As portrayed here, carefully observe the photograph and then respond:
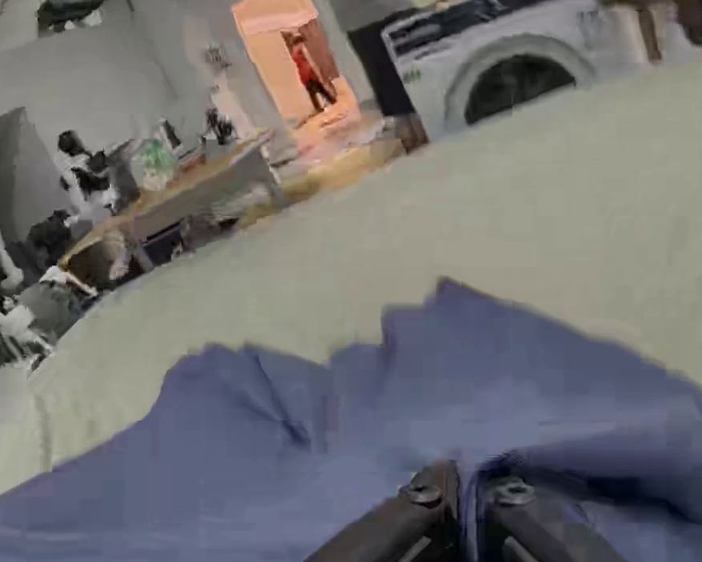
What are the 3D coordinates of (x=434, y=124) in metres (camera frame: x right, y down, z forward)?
(0.227, -0.450, 1.237)

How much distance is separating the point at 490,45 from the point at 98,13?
21.150 feet

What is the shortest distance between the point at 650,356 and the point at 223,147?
4.808 ft

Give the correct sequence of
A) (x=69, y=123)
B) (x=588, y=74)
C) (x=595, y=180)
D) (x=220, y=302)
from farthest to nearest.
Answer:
(x=69, y=123)
(x=588, y=74)
(x=220, y=302)
(x=595, y=180)

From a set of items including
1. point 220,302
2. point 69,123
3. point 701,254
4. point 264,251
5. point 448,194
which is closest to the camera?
point 701,254

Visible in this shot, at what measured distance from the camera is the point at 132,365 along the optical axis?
0.712 meters

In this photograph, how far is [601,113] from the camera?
0.631m

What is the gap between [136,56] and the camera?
5.359m

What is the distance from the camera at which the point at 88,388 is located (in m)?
0.736

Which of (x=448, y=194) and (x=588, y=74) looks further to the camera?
(x=588, y=74)

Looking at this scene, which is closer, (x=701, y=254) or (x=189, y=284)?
(x=701, y=254)

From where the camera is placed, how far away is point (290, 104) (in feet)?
20.357

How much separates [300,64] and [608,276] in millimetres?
6389

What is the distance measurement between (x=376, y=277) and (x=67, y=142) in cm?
386.6

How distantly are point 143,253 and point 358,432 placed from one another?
5.828 feet

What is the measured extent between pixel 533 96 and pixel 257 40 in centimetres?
571.6

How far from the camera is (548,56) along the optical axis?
1050mm

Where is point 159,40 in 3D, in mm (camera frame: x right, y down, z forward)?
(-2743, -3125, 5346)

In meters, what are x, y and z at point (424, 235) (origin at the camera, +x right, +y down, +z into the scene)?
(0.090, -0.056, 0.555)

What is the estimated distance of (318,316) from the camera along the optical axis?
0.520 metres

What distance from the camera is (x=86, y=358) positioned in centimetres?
90.0

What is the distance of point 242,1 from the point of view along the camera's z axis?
5.495 metres

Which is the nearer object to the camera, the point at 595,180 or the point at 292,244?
the point at 595,180
